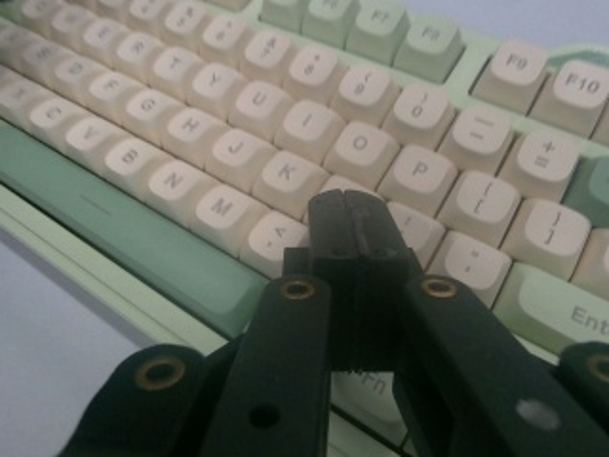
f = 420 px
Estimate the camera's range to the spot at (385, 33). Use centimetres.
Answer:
About 13.5 cm.
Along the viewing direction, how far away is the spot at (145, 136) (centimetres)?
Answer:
About 14.0 cm.
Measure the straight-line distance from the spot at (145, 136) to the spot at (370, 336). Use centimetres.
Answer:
About 10.4 cm.
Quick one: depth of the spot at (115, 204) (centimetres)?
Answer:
About 12.4 cm.
